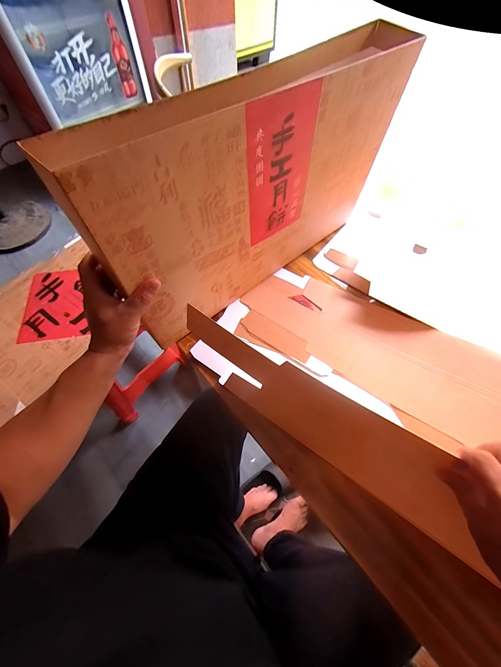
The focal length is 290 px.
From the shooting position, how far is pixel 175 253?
0.37m

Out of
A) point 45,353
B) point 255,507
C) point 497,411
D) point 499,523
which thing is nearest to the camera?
point 499,523

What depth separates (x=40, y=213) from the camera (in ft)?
7.39

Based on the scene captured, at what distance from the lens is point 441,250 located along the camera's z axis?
592mm

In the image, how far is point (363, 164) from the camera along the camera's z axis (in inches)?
19.91

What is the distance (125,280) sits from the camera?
34.8 cm

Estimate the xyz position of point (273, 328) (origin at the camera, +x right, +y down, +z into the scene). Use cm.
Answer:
(4.1, -1.0, 50.4)

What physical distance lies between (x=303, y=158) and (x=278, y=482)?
93.6cm

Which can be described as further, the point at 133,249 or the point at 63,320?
the point at 63,320

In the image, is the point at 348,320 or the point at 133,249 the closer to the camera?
the point at 133,249

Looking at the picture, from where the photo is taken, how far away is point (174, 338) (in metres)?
0.48

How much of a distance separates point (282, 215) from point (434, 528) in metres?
0.45

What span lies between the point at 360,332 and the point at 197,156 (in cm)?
36.2

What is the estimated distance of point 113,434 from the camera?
110.7 centimetres

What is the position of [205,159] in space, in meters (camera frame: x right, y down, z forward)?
(-0.049, -0.187, 0.309)

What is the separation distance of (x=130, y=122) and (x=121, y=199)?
9.1 cm

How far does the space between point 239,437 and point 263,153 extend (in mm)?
552

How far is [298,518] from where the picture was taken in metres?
0.91

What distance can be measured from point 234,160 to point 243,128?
3.2 centimetres

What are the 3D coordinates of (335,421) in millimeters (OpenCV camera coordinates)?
(118, 122, 399)

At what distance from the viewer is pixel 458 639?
12.61 inches

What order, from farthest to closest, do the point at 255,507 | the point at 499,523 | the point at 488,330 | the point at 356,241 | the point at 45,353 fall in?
the point at 255,507, the point at 45,353, the point at 356,241, the point at 488,330, the point at 499,523

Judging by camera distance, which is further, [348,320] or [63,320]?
[63,320]
